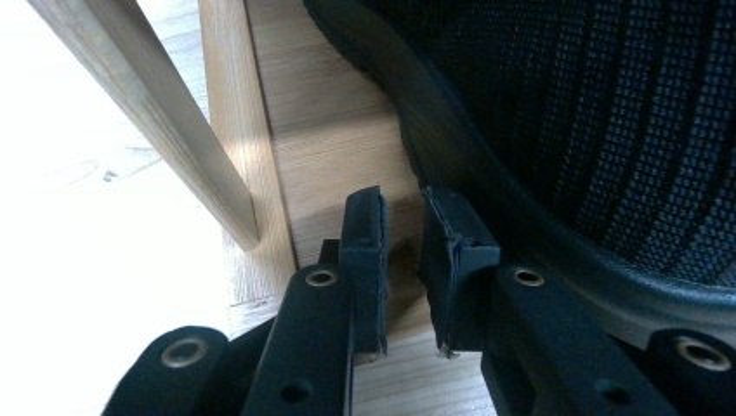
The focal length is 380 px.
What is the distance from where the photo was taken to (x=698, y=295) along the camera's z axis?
0.202 feet

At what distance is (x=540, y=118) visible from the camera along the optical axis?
68 mm

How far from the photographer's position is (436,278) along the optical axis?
3.23 inches

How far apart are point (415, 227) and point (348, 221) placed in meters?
0.04

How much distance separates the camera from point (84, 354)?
0.11 m

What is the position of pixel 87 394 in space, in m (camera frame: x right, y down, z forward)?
(-0.078, 0.052, 0.104)

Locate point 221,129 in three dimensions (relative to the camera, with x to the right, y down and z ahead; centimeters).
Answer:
(-5.3, -2.9, 13.7)

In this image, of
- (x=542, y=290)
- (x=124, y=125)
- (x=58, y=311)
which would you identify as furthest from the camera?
(x=124, y=125)

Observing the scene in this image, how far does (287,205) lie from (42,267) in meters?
0.08

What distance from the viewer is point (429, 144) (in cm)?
10.7

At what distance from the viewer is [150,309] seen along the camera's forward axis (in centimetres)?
11.5

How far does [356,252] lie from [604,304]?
44mm

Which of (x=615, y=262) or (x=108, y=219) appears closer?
(x=615, y=262)

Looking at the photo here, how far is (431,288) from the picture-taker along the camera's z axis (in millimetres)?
87

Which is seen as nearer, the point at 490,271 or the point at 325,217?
the point at 490,271

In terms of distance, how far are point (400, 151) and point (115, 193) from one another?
0.339ft

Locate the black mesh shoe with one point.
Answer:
(608, 111)

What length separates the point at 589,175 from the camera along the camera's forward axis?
0.209 ft
